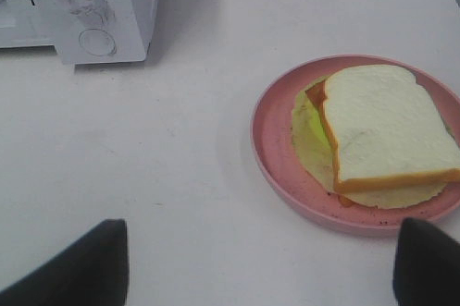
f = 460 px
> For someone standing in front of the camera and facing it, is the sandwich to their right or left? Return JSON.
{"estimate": "left"}
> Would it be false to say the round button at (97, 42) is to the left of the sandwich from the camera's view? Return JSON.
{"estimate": "no"}
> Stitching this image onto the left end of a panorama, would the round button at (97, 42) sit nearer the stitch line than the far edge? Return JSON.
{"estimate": "no"}
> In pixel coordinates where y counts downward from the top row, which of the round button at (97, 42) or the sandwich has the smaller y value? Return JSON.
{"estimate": "the round button"}
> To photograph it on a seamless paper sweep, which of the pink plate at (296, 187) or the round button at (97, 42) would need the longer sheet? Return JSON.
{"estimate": "the pink plate"}
